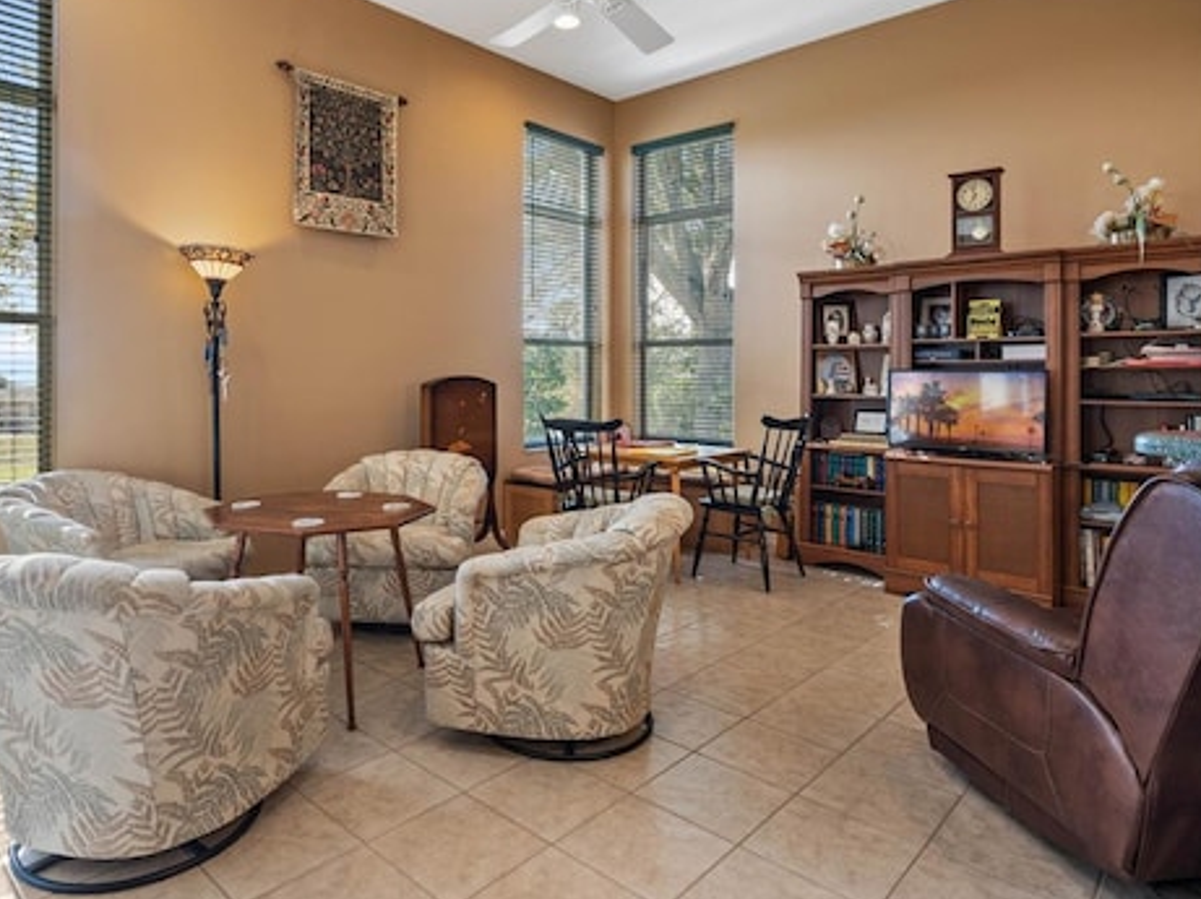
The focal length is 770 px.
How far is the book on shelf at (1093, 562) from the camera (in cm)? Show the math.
Edge pixels: (1096, 528), (1087, 589)
Actual size ~ 33.3 cm
Size in the image = sqrt((1096 - 1087)**2 + (589 - 528)**2) = 62 px
Distance = focal length * actual size / size in the image = 770 * 33.3 / 62 = 413.6 cm
